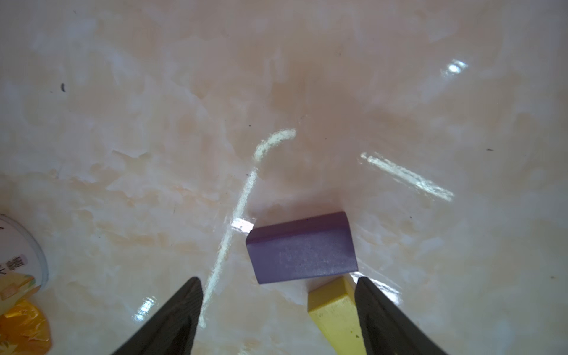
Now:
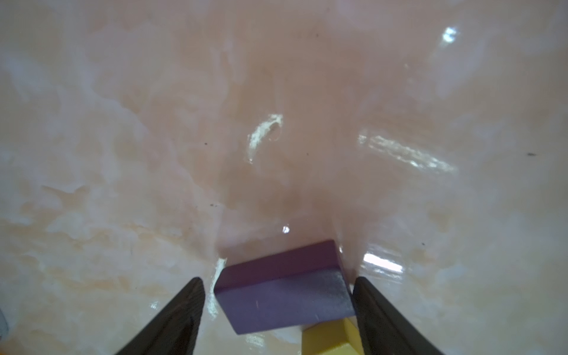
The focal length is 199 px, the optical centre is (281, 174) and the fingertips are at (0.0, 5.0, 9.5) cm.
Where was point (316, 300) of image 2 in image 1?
[327, 257]
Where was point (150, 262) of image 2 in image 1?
[188, 221]
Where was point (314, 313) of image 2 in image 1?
[324, 267]
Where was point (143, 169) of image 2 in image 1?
[198, 142]
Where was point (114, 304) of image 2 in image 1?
[150, 259]
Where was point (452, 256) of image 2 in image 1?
[433, 229]
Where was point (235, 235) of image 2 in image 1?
[262, 201]
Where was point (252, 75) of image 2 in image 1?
[290, 79]
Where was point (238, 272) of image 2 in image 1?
[264, 231]
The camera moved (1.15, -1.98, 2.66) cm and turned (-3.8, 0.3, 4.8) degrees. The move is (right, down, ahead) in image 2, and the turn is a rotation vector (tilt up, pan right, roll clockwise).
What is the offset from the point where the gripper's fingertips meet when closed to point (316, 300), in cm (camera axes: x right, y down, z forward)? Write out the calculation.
In image 1: (327, 257)
Lens distortion: small
Without the rotation = (327, 257) rotated by (3.8, -0.3, -4.8) degrees = (331, 238)
Parallax in y = 238 - 300 = -62 px
Pixels from centre = 238 - 174 = 64 px
Depth = (focal length · move down - pixels from centre · move ahead) / parallax = (199 · (-1.98) - 64 · 2.66) / (-62) = (-394.02 - 170.24) / (-62) = -564.26 / (-62) = 9.1 cm
Right of the camera ≈ 1.6 cm
Down from the camera ≈ 5.4 cm
Offset = (right, down, depth) - fingertips = (1.6, 5.4, 9.1) - (0.0, 5.0, 9.5) = (1.6, 0.4, -0.4) cm
Would the fingertips close on that exact spot? yes
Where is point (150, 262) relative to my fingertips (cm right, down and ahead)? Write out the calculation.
In image 1: (188, 221)
Lens distortion: small
Without the rotation = (188, 221) rotated by (3.8, -0.3, -4.8) degrees = (192, 215)
Parallax in y = 215 - 262 = -47 px
Pixels from centre = 215 - 174 = 41 px
Depth = (focal length · move down - pixels from centre · move ahead) / parallax = (199 · (-1.98) - 41 · 2.66) / (-47) = (-394.02 - 109.06) / (-47) = -503.08 / (-47) = 10.7 cm
Right of the camera ≈ -7.0 cm
Down from the camera ≈ 4.4 cm
Offset = (right, down, depth) - fingertips = (-7.0, 4.4, 10.7) - (0.0, 5.0, 9.5) = (-7.0, -0.6, 1.2) cm
Would the fingertips close on that exact spot? no
